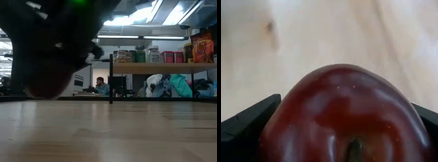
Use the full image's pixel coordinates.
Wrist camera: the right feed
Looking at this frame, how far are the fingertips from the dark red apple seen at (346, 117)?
4.7 centimeters
